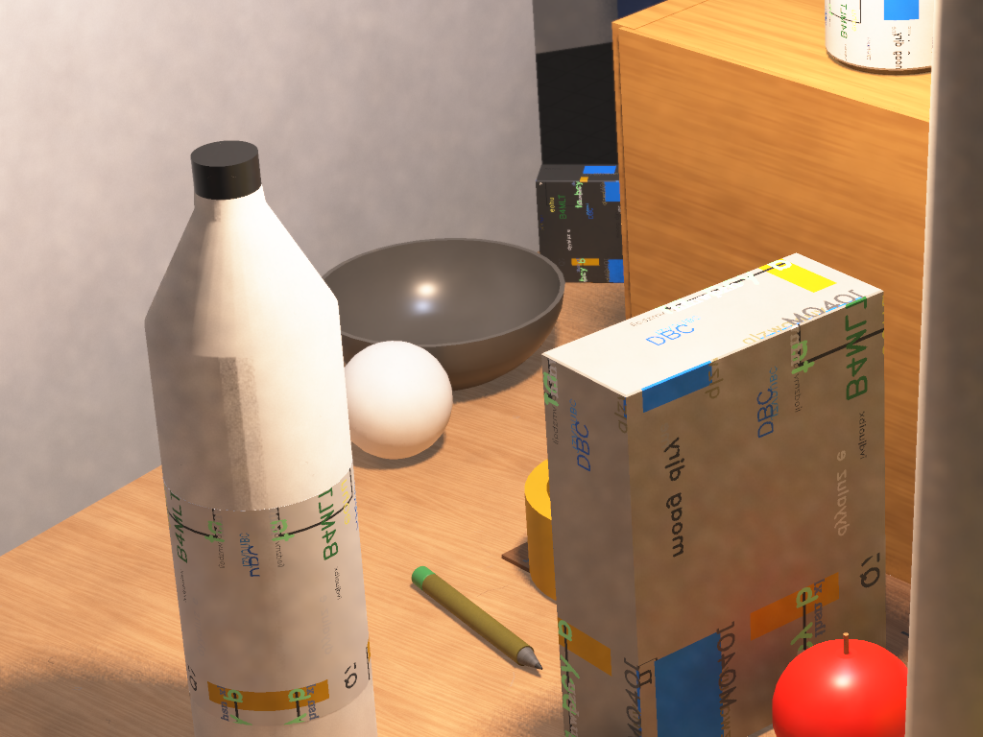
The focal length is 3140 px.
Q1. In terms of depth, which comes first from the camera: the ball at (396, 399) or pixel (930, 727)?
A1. pixel (930, 727)

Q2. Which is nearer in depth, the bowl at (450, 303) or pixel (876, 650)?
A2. pixel (876, 650)

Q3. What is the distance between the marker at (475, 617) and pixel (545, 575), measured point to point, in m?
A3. 0.05

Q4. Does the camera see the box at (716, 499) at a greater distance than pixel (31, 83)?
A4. No

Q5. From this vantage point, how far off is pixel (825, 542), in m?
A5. 1.49

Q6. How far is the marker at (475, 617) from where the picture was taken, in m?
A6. 1.60

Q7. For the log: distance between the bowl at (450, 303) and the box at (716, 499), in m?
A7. 0.52

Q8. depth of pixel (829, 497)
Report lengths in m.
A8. 1.48

